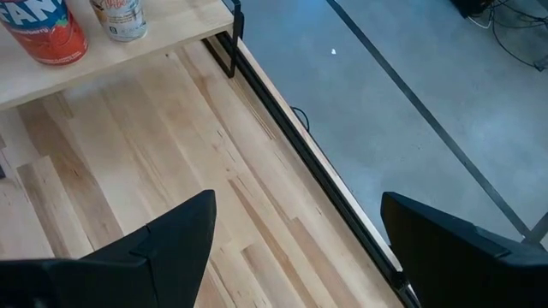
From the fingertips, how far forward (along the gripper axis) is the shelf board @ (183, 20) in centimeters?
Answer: Approx. 36 cm.
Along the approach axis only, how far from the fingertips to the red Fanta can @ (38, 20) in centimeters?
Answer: Still 22 cm.
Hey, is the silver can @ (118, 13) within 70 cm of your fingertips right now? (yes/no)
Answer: yes
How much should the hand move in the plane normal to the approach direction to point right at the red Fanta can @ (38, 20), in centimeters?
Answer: The gripper should go 26 cm to the left and 8 cm up.
